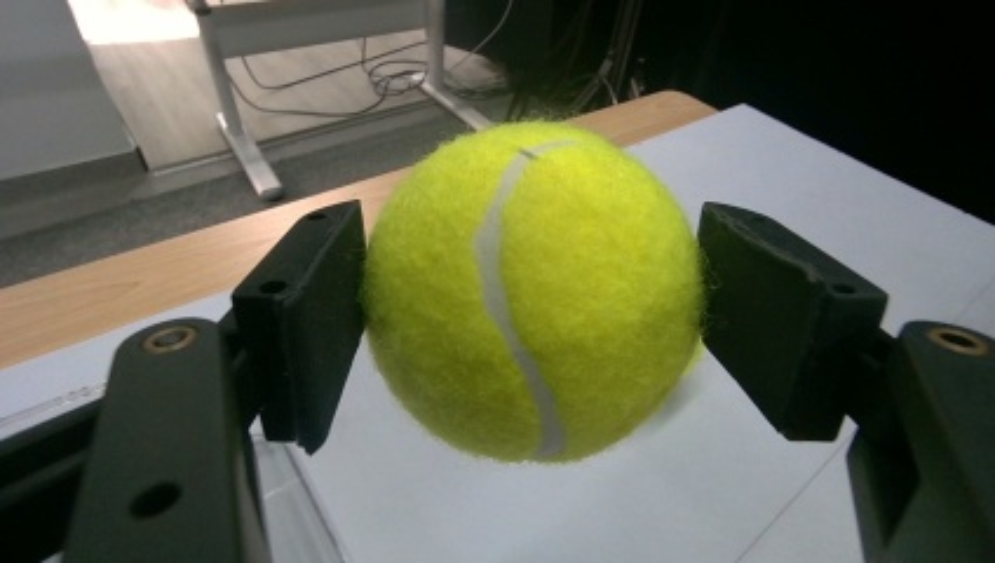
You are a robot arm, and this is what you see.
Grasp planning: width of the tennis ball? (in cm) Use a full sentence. A grasp on the tennis ball requires a jaw opening of about 6.7 cm.
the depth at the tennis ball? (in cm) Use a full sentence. In this image, the depth of the tennis ball is roughly 8.5 cm.
